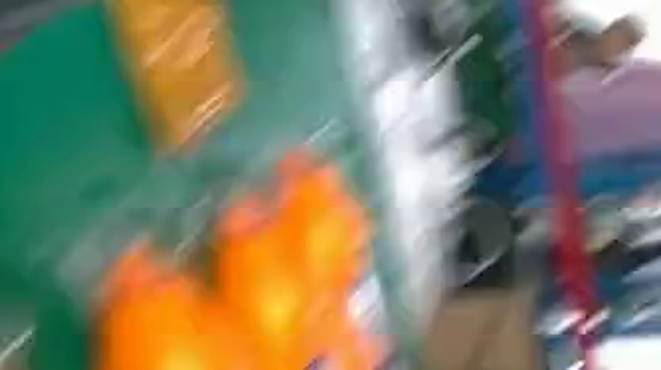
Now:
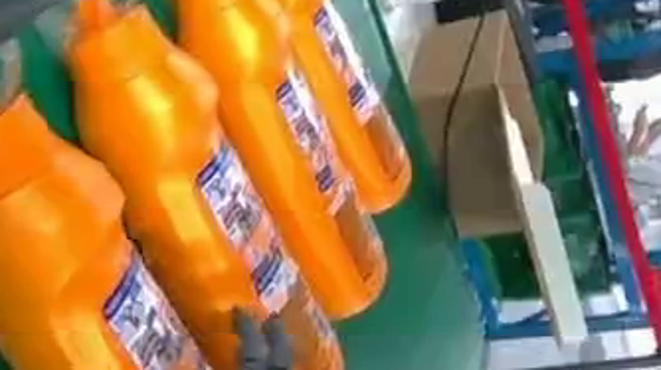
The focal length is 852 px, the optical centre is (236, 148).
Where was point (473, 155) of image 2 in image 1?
out of view
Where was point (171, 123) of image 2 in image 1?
out of view
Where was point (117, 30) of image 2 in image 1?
[155, 300]
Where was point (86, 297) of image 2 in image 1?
out of view
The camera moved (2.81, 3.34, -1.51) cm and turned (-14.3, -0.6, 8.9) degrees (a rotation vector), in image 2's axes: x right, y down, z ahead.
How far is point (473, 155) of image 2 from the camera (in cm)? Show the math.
Match in image 1: out of view, so can't triangulate
Depth by eye ≈ 96.9 cm
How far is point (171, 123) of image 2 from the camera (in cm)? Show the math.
Match in image 1: out of view, so can't triangulate
Depth by eye ≈ 42.1 cm
